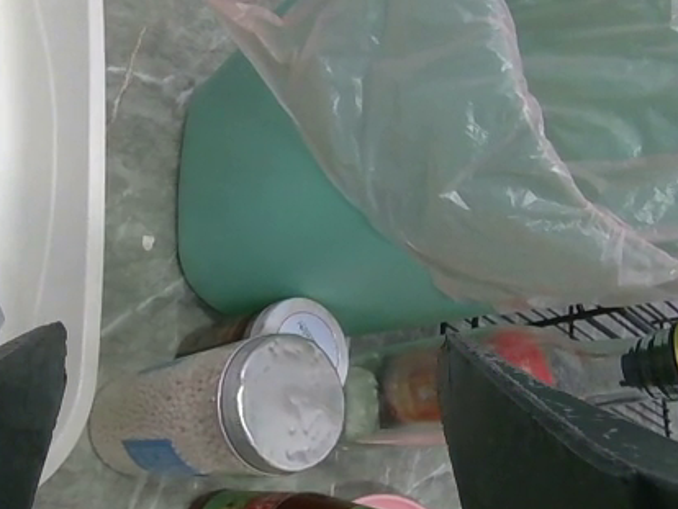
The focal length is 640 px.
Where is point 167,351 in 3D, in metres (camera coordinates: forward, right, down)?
(0.392, -0.107, 0.060)

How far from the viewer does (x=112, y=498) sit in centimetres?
34.4

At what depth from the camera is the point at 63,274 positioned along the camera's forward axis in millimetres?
302

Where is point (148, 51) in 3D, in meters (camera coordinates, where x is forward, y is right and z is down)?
(0.440, -0.134, -0.143)

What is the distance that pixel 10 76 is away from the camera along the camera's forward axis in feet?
1.169

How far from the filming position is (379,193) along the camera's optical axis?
265 mm

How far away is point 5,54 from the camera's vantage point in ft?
1.177

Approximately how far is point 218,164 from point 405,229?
5.95 inches

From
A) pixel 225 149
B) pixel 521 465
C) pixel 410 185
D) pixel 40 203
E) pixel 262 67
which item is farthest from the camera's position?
pixel 225 149

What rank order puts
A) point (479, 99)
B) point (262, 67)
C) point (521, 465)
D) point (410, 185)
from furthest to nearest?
point (262, 67), point (410, 185), point (479, 99), point (521, 465)

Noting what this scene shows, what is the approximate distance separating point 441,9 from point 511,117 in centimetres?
4.5

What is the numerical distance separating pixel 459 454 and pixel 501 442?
0.026 m

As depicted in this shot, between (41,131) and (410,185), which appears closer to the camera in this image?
(410,185)

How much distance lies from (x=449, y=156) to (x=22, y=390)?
0.544ft

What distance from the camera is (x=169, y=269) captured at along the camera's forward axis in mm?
407

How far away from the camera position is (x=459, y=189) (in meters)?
0.239

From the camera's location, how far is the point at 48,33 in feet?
1.149

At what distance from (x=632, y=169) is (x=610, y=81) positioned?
0.065 m

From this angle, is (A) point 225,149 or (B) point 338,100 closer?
(B) point 338,100

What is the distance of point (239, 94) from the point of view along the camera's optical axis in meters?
0.371

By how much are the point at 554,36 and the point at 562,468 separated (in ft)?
1.279

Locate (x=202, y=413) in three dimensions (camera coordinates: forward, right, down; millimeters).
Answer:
(260, -57, 66)

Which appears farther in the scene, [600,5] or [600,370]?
[600,5]
